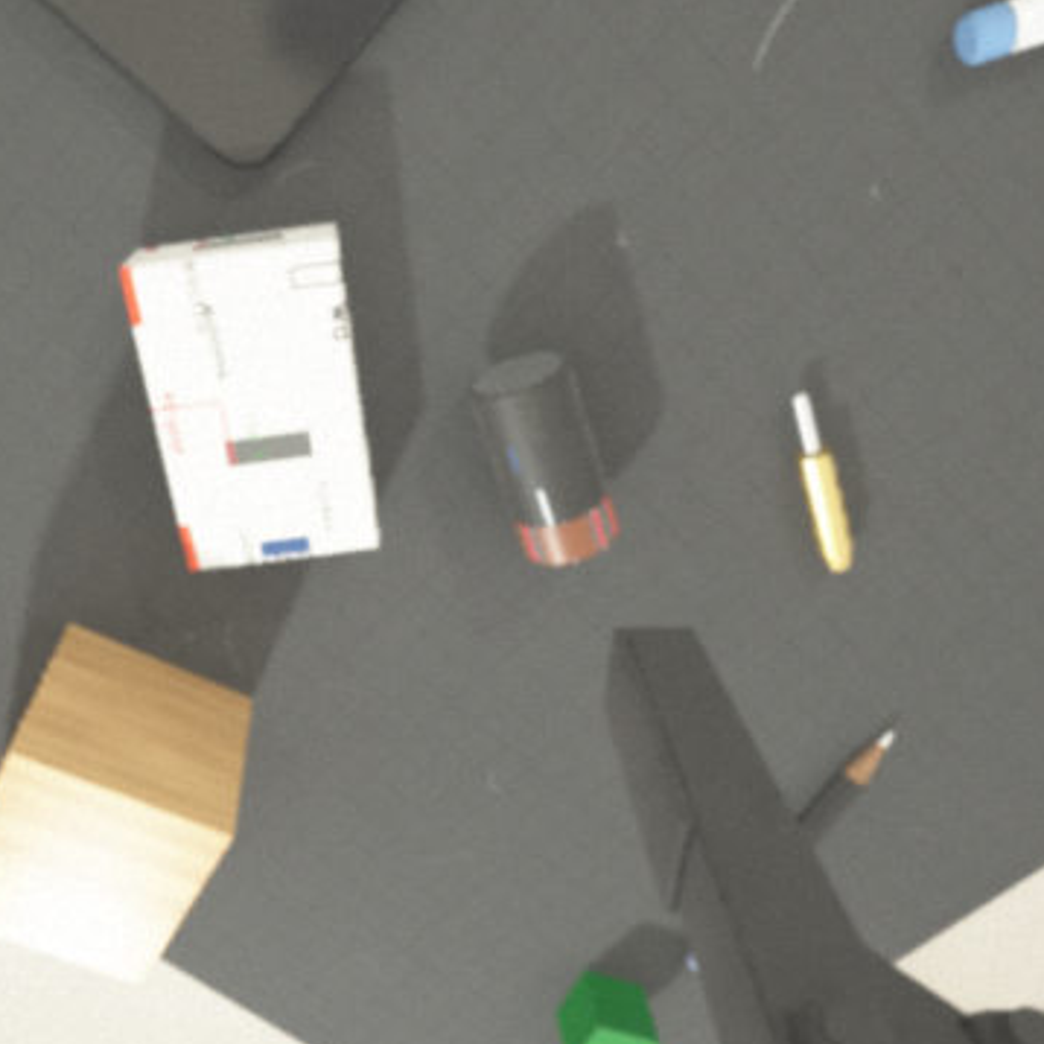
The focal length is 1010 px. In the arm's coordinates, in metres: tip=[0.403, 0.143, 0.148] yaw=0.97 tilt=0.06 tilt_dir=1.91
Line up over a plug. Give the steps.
Plug: at (820, 491)
Where the gripper would land: (304, 395)
Offset right in the image ≈ 0.140 m
Offset up in the image ≈ -0.033 m
Image right, in the arm's axes = (cos(yaw), sin(yaw)) = (cos(0.97), sin(0.97)) = (0.565, 0.825)
Image up, in the arm's axes = (-sin(yaw), cos(yaw)) = (-0.825, 0.565)
Move = offset right × image right + offset up × image up = 0.140 × (0.565, 0.825) + (-0.033) × (-0.825, 0.565) = (0.106, 0.097) m
Target = tip + move = (0.403, 0.143) + (0.106, 0.097) = (0.509, 0.240) m
Length of the move = √(0.106² + 0.097²) = 0.144 m
Lined up already (within 0.02 m)? 0.144 ≥ 0.02, so no
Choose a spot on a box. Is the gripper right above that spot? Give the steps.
Box: at (255, 395)
Where the gripper would land: (304, 395)
Offset right in the image ≈ -0.011 m
Offset up in the image ≈ 0.000 m
Image right, in the arm's axes = (cos(yaw), sin(yaw)) = (cos(0.97), sin(0.97)) = (0.565, 0.825)
Image up, in the arm's axes = (-sin(yaw), cos(yaw)) = (-0.825, 0.565)
Move = offset right × image right + offset up × image up = -0.011 × (0.565, 0.825) + 0.000 × (-0.825, 0.565) = (-0.006, -0.009) m
Target = tip + move = (0.403, 0.143) + (-0.006, -0.009) = (0.397, 0.134) m
Length of the move = √((-0.006)² + (-0.009)²) = 0.011 m
Lined up (within 0.02 m)? 0.011 < 0.02, so yes
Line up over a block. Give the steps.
Block: at (103, 809)
Where the gripper would land: (304, 395)
Offset right in the image ≈ -0.050 m
Offset up in the image ≈ -0.095 m
Image right, in the arm's axes = (cos(yaw), sin(yaw)) = (cos(0.97), sin(0.97)) = (0.565, 0.825)
Image up, in the arm's axes = (-sin(yaw), cos(yaw)) = (-0.825, 0.565)
Move = offset right × image right + offset up × image up = -0.050 × (0.565, 0.825) + (-0.095) × (-0.825, 0.565) = (0.050, -0.095) m
Target = tip + move = (0.403, 0.143) + (0.050, -0.095) = (0.453, 0.048) m
Length of the move = √(0.050² + (-0.095)²) = 0.107 m
Lined up already (within 0.02 m)? 0.107 ≥ 0.02, so no
